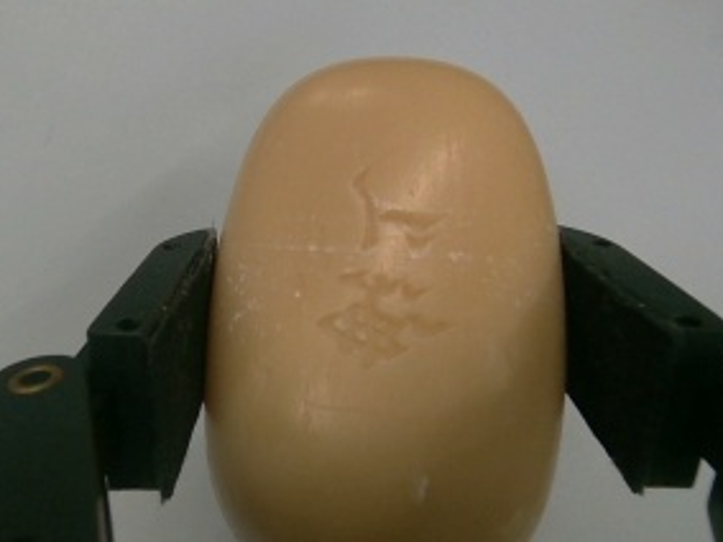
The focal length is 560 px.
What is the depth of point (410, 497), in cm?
7.1
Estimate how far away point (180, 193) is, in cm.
17.9
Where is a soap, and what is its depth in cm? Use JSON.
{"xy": [384, 343], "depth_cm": 7.5}
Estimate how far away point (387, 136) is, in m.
0.087
